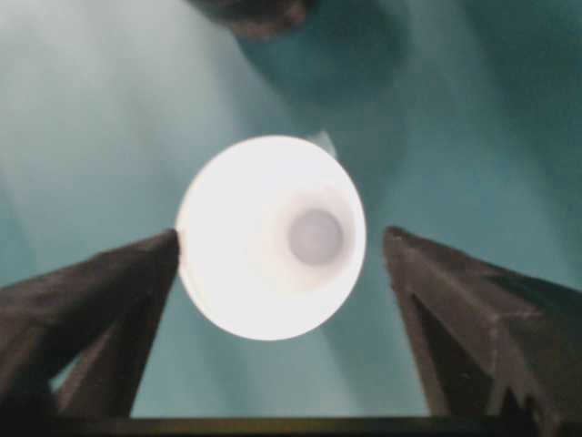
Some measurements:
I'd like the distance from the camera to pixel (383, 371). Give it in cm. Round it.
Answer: around 29 centimeters
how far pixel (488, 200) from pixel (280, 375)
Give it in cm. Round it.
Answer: around 14 centimeters
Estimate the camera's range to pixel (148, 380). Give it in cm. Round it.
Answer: around 33 centimeters
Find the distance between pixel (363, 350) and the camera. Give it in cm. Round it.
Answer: around 29 centimeters
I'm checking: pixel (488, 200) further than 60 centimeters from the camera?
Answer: no
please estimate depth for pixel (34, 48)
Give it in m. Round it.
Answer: around 0.36 meters
